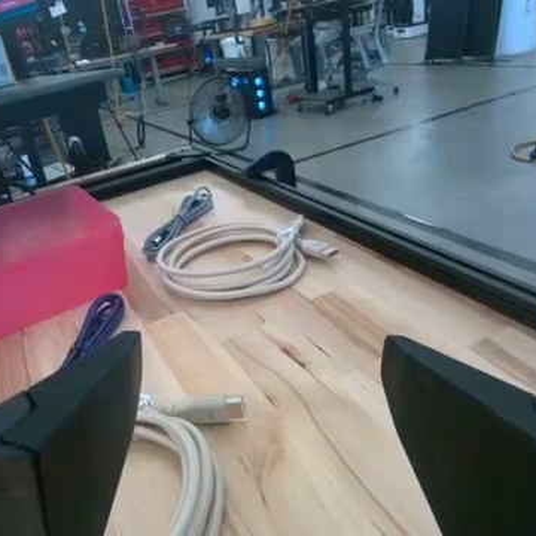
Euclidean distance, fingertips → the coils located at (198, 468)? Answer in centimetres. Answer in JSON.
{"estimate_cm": 17.8}

